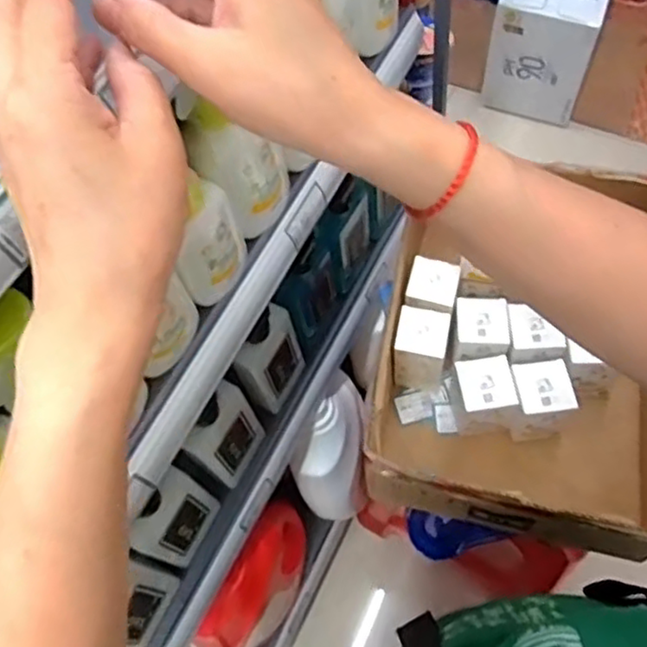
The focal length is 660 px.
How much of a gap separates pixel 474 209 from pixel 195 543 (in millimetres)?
683

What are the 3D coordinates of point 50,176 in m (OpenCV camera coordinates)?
(-0.090, -0.049, 0.213)

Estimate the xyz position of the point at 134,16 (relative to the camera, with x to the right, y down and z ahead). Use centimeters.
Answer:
(-7.3, -11.8, 23.9)

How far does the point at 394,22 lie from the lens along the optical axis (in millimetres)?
673

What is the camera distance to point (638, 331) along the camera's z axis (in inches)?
11.23

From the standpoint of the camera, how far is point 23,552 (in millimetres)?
237

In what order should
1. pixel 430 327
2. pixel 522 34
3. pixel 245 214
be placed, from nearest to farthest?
pixel 245 214, pixel 430 327, pixel 522 34

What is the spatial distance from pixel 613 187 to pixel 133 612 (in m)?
0.69

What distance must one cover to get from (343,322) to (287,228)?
366mm

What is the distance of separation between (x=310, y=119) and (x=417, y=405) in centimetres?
55.7

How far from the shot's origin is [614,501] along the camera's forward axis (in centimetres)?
71.2

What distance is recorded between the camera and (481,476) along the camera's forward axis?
2.394 ft

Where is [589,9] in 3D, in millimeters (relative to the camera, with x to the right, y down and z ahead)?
(658, -772, 1513)

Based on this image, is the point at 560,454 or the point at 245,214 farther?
the point at 560,454

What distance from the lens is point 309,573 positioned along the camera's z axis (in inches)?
48.73

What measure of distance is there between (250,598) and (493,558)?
1.331 feet

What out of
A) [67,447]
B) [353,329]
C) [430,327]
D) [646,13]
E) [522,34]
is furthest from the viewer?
[646,13]

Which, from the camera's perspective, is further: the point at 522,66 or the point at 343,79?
the point at 522,66

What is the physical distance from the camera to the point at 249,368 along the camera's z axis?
76.9cm

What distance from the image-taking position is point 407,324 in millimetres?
679

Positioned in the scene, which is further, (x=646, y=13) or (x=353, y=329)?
(x=646, y=13)

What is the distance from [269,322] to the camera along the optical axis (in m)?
0.76

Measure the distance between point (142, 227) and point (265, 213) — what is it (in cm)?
35.4
